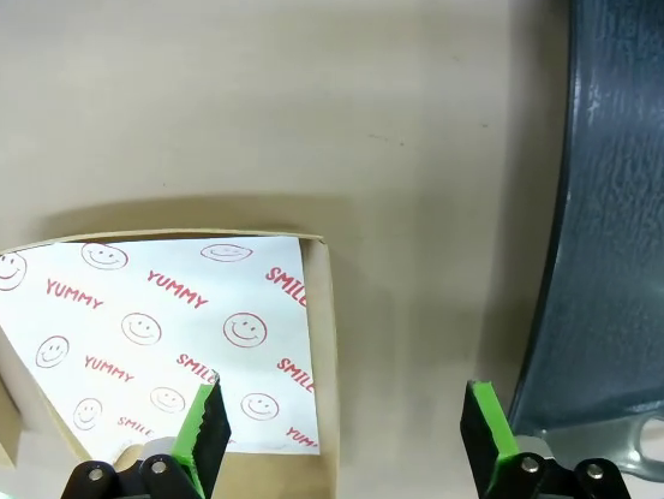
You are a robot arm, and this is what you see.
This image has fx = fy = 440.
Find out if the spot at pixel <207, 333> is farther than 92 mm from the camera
yes
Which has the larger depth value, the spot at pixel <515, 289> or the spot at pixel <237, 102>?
the spot at pixel <515, 289>
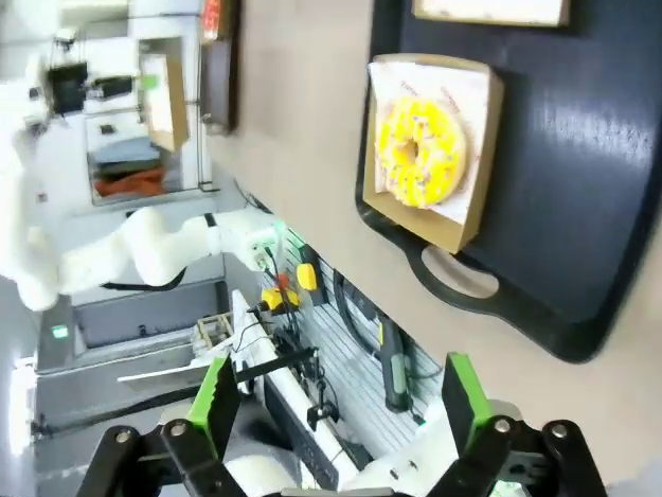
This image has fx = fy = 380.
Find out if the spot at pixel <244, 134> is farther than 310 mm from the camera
yes
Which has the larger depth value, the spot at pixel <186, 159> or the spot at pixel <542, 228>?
the spot at pixel <186, 159>
